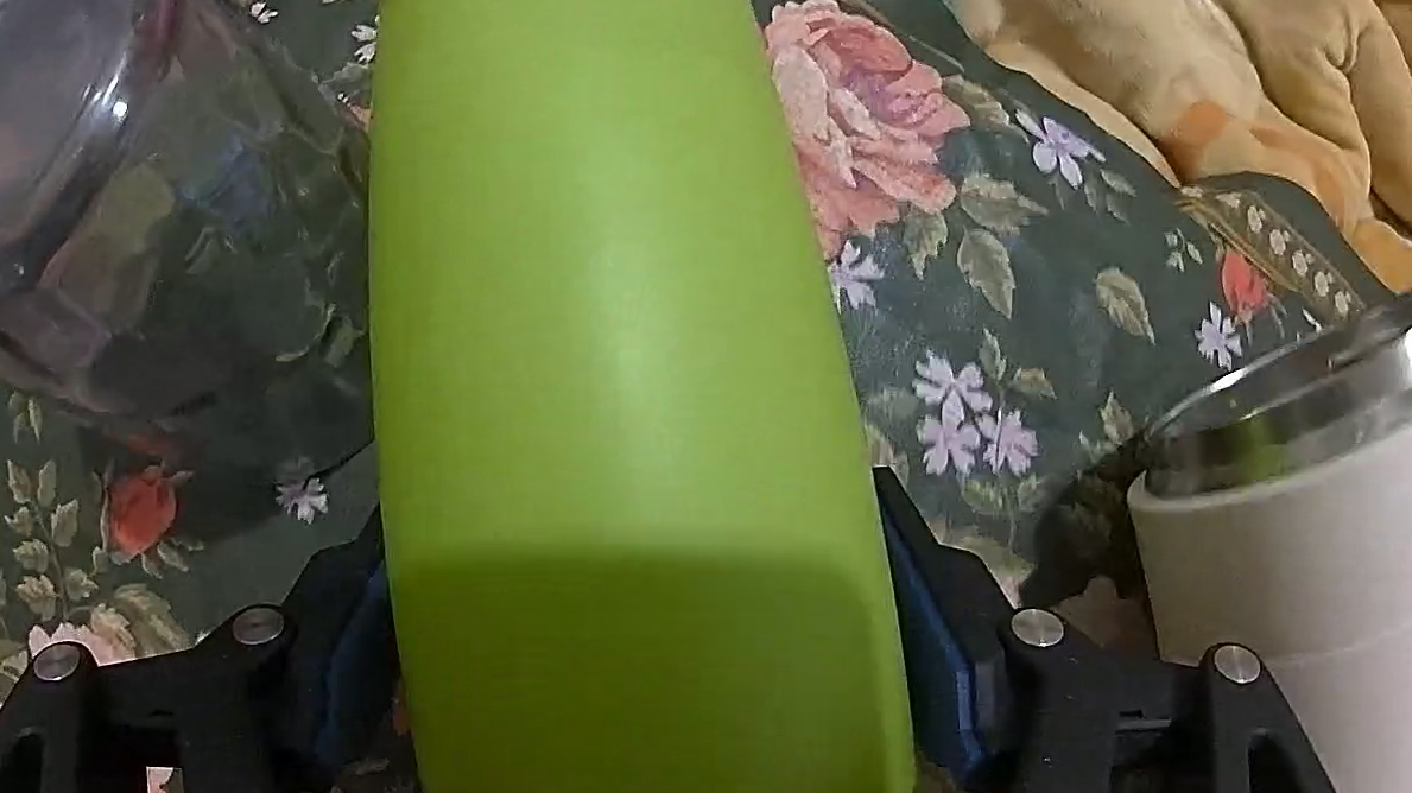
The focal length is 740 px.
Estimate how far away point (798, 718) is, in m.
0.063
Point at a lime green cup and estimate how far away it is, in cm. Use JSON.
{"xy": [644, 582], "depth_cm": 6.6}
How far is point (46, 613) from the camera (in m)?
0.114
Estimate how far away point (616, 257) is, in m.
0.076
